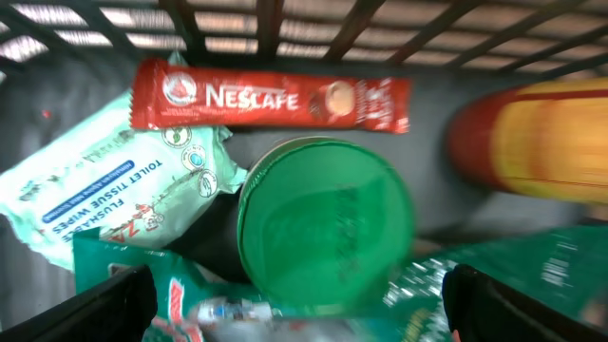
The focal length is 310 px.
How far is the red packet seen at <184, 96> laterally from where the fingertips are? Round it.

left 6 cm

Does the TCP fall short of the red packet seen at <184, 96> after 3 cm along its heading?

yes

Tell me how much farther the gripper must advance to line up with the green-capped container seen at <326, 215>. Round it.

about 2 cm

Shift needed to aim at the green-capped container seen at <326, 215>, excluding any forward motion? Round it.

right 1 cm, then up 1 cm

